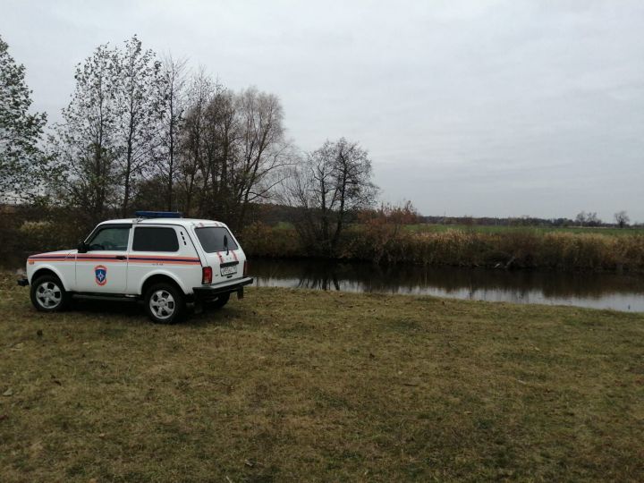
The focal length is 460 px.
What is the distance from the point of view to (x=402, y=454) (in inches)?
146

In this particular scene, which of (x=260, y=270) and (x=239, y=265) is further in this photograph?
(x=260, y=270)

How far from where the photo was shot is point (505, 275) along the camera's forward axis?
2906 centimetres

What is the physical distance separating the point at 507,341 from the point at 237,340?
4.32 meters

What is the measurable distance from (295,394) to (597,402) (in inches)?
127

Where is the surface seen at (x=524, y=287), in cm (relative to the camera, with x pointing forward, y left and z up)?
(2380, -1056, -240)

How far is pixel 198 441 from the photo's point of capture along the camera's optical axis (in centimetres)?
384

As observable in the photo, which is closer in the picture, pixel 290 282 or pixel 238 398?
pixel 238 398

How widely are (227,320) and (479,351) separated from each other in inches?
173

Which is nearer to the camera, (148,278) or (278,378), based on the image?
(278,378)

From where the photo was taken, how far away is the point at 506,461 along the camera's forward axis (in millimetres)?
3641

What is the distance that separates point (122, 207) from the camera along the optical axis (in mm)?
16672

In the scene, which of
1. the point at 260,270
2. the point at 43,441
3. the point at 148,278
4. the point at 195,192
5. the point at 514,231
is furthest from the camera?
the point at 514,231

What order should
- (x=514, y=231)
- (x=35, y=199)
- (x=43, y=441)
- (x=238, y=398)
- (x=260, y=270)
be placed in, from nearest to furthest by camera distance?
(x=43, y=441), (x=238, y=398), (x=35, y=199), (x=260, y=270), (x=514, y=231)

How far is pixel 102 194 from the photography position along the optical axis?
16.1 m

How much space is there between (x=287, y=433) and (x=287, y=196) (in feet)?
112

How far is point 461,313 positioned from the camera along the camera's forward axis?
31.4 feet

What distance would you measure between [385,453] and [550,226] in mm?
42818

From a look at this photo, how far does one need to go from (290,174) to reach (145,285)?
29.7 metres

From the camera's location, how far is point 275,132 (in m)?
36.3

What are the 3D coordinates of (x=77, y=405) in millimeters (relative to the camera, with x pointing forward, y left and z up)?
(4488, 2405, -1614)

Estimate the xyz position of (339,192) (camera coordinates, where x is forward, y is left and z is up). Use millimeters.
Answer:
(38281, -1462, 4087)

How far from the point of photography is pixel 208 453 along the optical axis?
11.9ft
